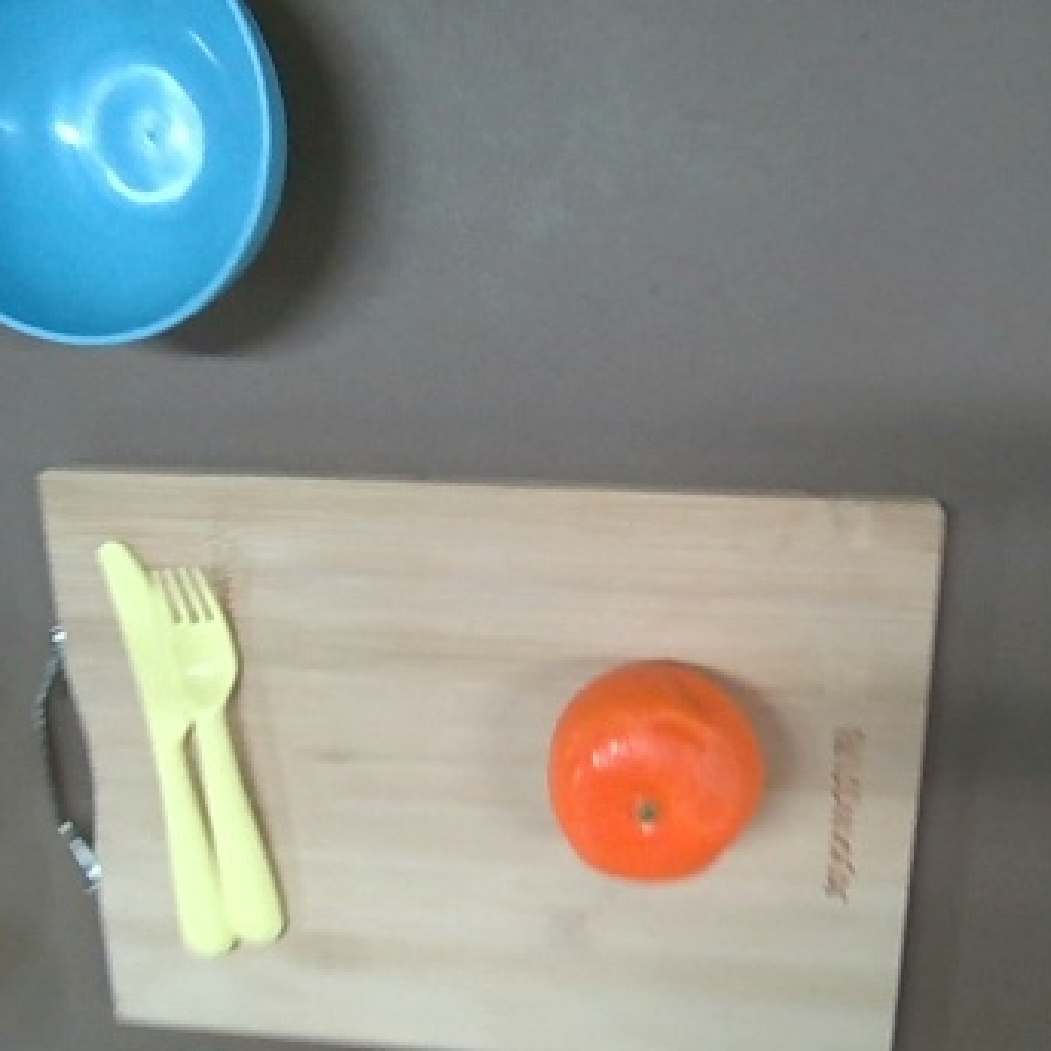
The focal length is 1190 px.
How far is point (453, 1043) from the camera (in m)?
0.497
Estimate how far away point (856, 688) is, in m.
0.428
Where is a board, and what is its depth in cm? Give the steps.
Pixel: (444, 945)
Edges: (89, 767), (916, 796)
Span in the image = sqrt((916 - 89)^2 + (796 - 767)^2) = 828 px
Physical span ≈ 32.6 cm
Distance from the camera = focal length * physical span / span in the image = 1190 * 32.6 / 828 = 46.9 cm
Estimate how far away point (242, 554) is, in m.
0.437
